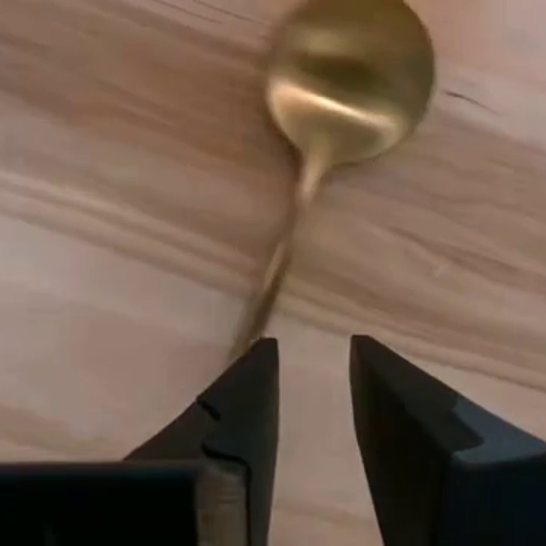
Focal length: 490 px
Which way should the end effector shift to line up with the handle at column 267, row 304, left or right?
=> Left
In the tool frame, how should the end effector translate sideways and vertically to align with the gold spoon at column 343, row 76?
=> Right: 0.7 centimetres, up: 5.8 centimetres
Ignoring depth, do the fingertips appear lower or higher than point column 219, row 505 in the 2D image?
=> Higher
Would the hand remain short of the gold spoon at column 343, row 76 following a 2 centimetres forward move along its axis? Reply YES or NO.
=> YES
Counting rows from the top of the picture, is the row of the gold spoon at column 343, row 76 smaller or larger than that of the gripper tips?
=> Smaller
